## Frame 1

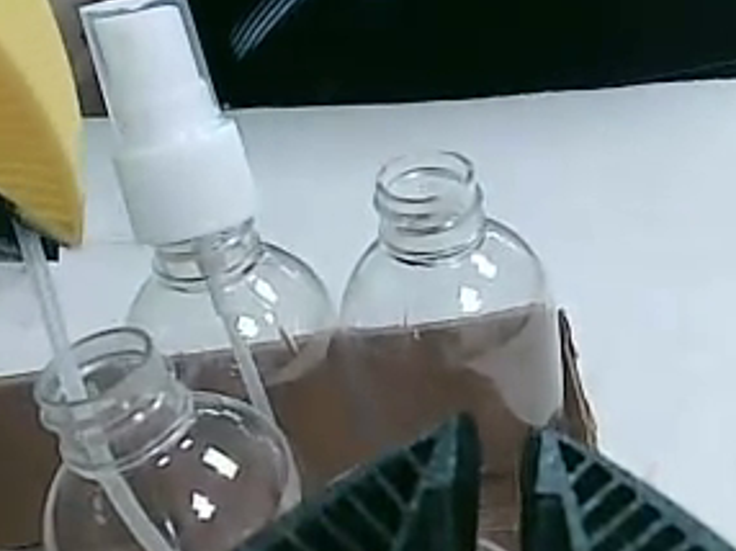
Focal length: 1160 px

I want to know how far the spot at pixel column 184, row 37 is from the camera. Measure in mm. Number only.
208
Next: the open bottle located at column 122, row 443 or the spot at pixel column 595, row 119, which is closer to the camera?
open bottle located at column 122, row 443
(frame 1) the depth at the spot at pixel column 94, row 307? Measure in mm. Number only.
425
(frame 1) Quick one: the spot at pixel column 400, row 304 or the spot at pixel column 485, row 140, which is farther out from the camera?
spot at pixel column 485, row 140
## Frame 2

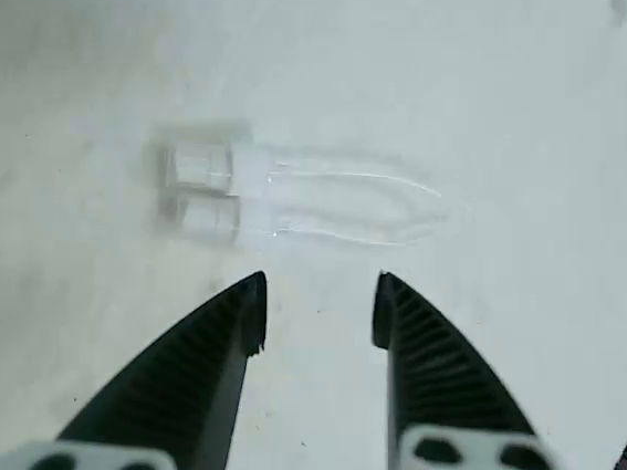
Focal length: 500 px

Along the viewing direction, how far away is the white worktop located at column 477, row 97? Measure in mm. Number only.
299
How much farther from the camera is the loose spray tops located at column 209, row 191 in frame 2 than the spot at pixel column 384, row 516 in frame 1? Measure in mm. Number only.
108
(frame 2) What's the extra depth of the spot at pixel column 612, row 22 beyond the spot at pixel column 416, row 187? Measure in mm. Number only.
56
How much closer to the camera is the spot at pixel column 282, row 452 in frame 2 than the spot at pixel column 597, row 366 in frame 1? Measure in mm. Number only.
90
